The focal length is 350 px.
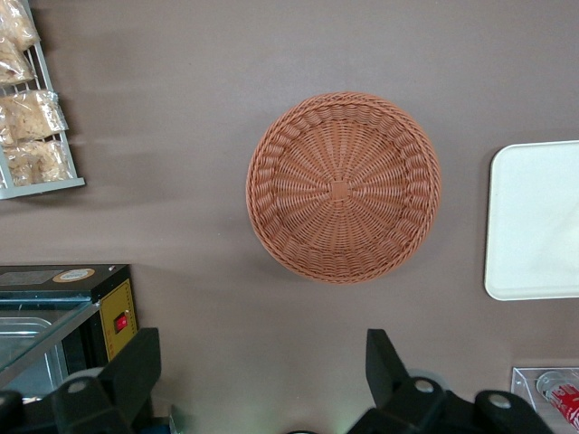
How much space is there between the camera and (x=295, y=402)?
681 millimetres

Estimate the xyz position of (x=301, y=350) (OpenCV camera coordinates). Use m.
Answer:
(0.018, 0.241, 0.656)

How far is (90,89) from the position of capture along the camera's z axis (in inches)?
22.38

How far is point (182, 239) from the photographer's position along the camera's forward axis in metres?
0.618

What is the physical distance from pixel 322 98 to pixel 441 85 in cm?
19.5

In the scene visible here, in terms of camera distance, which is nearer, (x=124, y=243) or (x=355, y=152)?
(x=355, y=152)

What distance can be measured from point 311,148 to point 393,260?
0.725 ft

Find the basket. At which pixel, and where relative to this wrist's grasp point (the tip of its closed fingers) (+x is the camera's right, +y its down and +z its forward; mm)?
(343, 189), offset (97, -106, 415)

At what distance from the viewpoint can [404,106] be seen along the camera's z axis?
0.550 metres

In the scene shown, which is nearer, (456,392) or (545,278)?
(545,278)

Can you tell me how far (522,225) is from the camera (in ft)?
1.909

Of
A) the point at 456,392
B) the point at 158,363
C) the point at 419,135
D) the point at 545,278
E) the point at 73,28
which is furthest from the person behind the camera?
the point at 456,392

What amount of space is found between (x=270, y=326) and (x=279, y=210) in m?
0.223

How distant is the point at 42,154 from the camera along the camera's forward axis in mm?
556

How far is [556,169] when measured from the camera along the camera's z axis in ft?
1.830

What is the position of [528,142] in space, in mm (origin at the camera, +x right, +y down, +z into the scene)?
(376, -126, 553)

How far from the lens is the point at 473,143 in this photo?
558 mm

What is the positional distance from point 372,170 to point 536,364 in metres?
0.475
